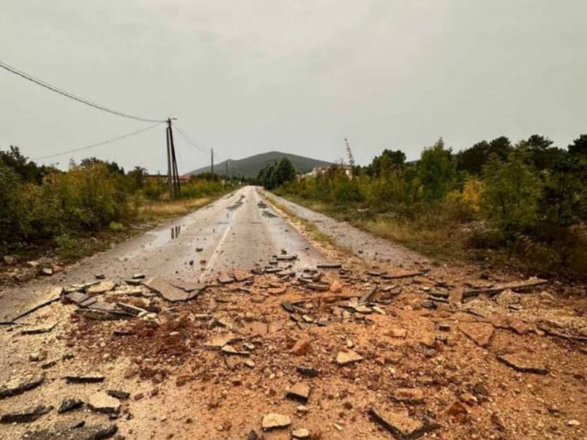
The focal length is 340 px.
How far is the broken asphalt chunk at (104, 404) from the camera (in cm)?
318.8
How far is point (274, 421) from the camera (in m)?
2.926
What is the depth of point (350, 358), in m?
3.908
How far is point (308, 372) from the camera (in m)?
3.652
